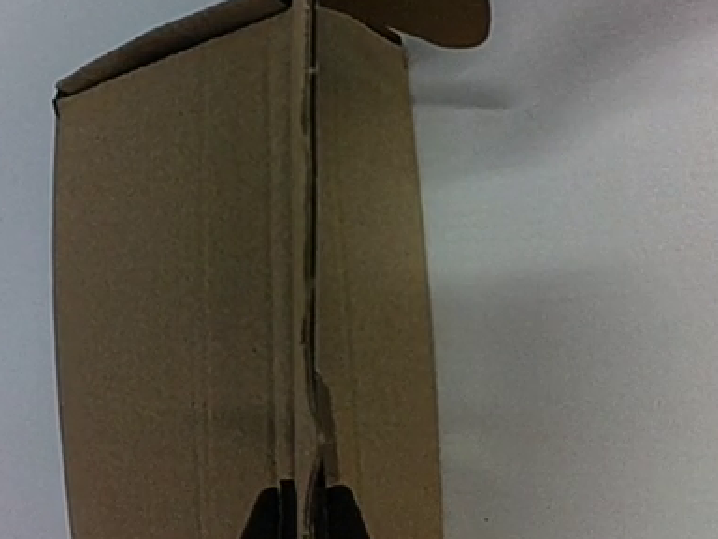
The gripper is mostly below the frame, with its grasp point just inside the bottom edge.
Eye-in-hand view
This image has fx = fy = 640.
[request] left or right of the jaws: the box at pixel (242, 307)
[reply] I'm going with left.
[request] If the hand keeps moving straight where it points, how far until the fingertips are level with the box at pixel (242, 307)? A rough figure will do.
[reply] About 0.04 m.
